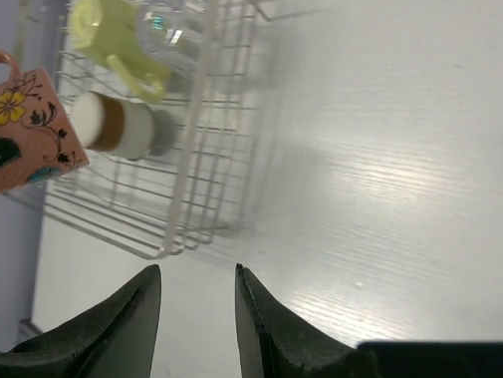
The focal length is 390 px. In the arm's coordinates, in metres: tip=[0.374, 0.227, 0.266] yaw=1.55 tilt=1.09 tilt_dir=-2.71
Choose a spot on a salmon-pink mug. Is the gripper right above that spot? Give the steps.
Salmon-pink mug: at (21, 110)
Where the gripper would land: (394, 259)
Error right in the image ≈ -0.174 m
Error up in the image ≈ 0.106 m
Image right, in the arm's axes = (cos(yaw), sin(yaw)) = (cos(1.55), sin(1.55)) = (0.021, 1.000)
Image up, in the arm's axes = (-sin(yaw), cos(yaw)) = (-1.000, 0.021)
Move = error right × image right + error up × image up = -0.174 × (0.021, 1.000) + 0.106 × (-1.000, 0.021) = (-0.110, -0.172) m
New position = tip + move = (0.374, 0.227) + (-0.110, -0.172) = (0.264, 0.055) m
Distance to move = √((-0.110)² + (-0.172)²) = 0.204 m
Lined up (within 0.02 m)? 0.204 ≥ 0.02, so no
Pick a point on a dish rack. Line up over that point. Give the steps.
Dish rack: at (160, 204)
Where the gripper would land: (394, 259)
Error right in the image ≈ -0.298 m
Error up in the image ≈ 0.067 m
Image right, in the arm's axes = (cos(yaw), sin(yaw)) = (cos(1.55), sin(1.55)) = (0.021, 1.000)
Image up, in the arm's axes = (-sin(yaw), cos(yaw)) = (-1.000, 0.021)
Move = error right × image right + error up × image up = -0.298 × (0.021, 1.000) + 0.067 × (-1.000, 0.021) = (-0.073, -0.297) m
New position = tip + move = (0.374, 0.227) + (-0.073, -0.297) = (0.301, -0.070) m
Distance to move = √((-0.073)² + (-0.297)²) = 0.306 m
Lined up before the move (within 0.02 m)? 0.306 ≥ 0.02, so no
